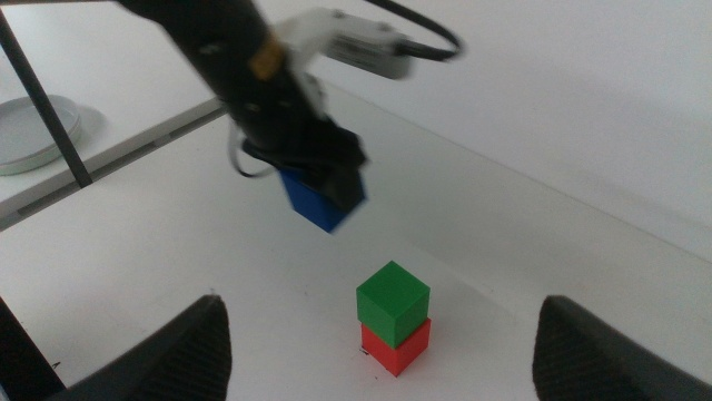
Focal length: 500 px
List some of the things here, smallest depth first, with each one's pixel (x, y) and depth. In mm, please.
- green cube: [392, 303]; 450 mm
- red cube: [395, 361]; 487 mm

